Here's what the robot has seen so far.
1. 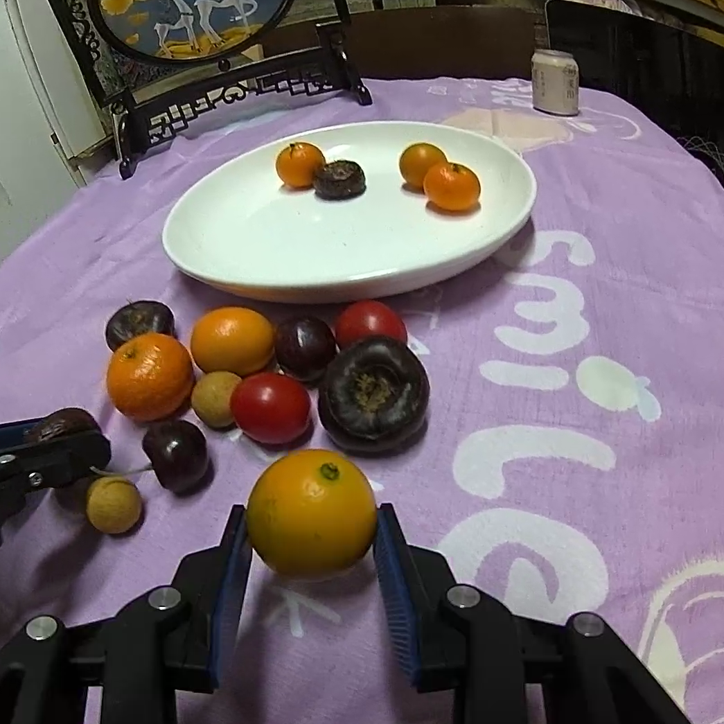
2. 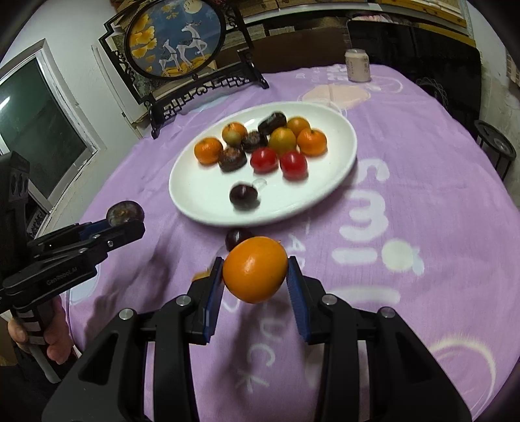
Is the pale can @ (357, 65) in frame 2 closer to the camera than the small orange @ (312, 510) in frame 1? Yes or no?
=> No
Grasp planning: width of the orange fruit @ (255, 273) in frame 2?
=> 3.8 cm
